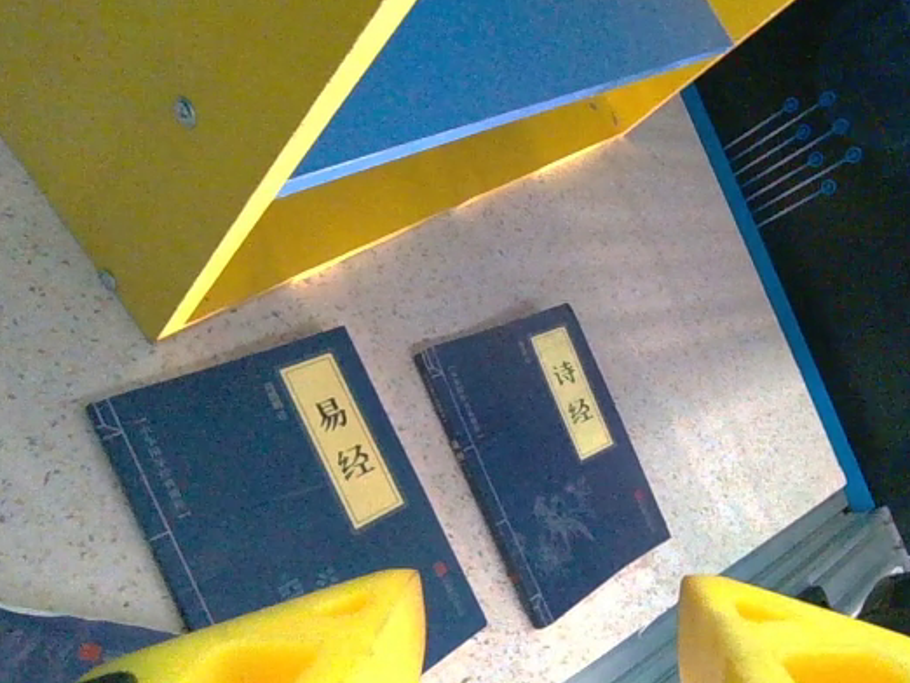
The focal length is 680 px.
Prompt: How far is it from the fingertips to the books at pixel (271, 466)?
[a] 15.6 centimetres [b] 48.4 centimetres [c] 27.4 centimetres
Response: [c]

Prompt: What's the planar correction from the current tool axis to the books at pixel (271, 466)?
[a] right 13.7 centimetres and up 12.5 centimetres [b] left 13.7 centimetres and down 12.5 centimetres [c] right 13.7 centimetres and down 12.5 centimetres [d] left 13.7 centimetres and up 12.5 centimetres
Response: [b]

